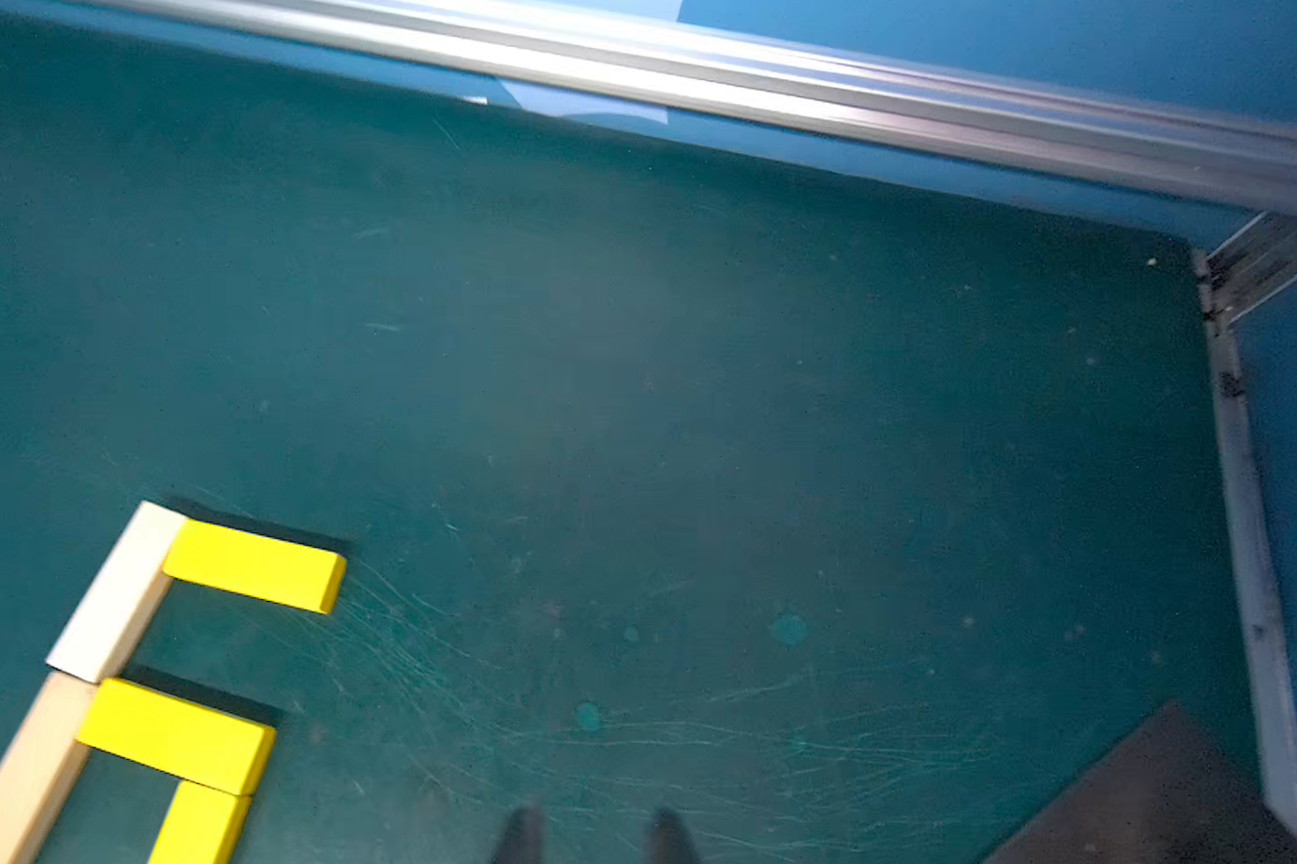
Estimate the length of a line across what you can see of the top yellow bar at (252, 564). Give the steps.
Physical span ~ 9.8 cm
Edge pixels: (171, 546), (338, 585)
Span in pixels = sqrt((338 - 171)**2 + (585 - 546)**2) = 171 px
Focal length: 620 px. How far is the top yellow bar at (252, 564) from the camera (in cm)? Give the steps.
Distance = focal length * physical span / span in pixels = 620 * 9.8 / 171 = 35.5 cm
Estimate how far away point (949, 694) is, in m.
0.326
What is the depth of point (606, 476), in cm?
37.2
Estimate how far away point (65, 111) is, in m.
0.485
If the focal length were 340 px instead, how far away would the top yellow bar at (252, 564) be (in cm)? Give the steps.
Distance = focal length * physical span / span in pixels = 340 * 9.8 / 171 = 19.5 cm
